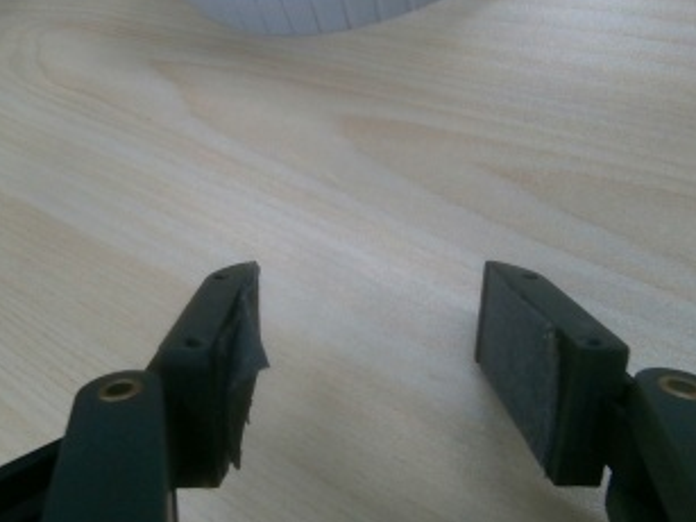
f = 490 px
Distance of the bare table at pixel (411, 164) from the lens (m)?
0.140 metres.
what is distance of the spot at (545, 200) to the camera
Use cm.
12.7 centimetres.
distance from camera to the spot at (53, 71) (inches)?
7.7 inches.
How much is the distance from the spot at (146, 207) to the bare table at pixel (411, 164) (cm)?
8.5 centimetres.
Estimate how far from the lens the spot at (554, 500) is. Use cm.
10.1 centimetres.
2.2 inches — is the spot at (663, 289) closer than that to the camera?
No.
